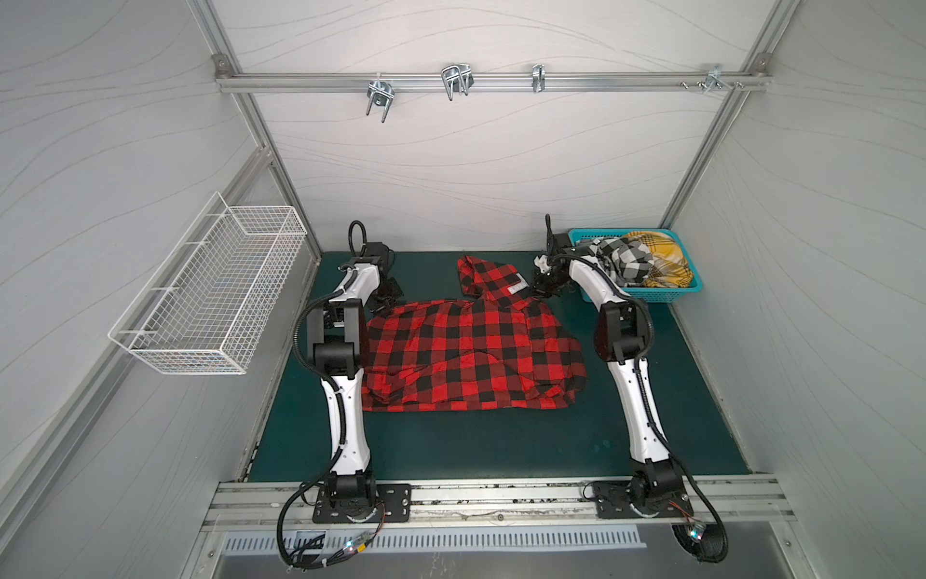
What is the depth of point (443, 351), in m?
0.985
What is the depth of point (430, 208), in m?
1.138
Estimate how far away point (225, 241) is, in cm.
76.9
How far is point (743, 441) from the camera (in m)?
0.888
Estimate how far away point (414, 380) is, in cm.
91.0
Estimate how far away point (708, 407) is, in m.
0.922
